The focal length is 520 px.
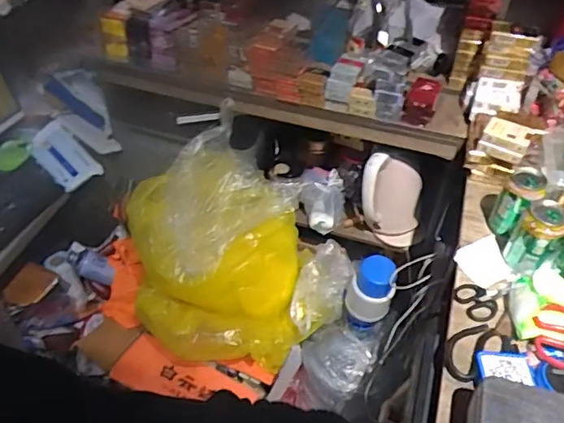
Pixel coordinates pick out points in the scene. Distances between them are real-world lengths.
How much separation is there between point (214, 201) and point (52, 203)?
456mm

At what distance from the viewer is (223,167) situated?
1198 mm

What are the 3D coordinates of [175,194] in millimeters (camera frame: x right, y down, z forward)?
(-255, -40, 1247)

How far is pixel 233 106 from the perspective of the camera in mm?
1275

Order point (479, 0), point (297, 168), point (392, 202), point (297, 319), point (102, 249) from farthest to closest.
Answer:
1. point (102, 249)
2. point (297, 168)
3. point (392, 202)
4. point (297, 319)
5. point (479, 0)

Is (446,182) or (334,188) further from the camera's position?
(334,188)

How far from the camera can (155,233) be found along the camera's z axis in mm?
1223

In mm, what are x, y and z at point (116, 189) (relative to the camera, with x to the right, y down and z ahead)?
(-502, -65, 1575)

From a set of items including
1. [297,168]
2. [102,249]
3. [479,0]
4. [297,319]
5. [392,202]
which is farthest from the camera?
[102,249]

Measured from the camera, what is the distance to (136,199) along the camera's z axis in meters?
1.267

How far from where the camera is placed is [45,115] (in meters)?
1.486

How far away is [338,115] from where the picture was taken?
1190 mm

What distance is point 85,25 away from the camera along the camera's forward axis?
1361 mm

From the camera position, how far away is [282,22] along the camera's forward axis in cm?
120.3

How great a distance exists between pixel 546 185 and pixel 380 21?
1.842ft

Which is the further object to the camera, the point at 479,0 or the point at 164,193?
the point at 164,193

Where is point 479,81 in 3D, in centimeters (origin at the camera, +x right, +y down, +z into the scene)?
(41.8, -27.5, 110.0)

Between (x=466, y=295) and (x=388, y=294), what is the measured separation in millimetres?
286

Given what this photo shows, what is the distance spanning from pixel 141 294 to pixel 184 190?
296 millimetres

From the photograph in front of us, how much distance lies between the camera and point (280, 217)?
47.48 inches

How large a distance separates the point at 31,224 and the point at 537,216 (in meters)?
1.104

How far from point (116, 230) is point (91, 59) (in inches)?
20.45

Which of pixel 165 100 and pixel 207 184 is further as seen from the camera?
pixel 165 100
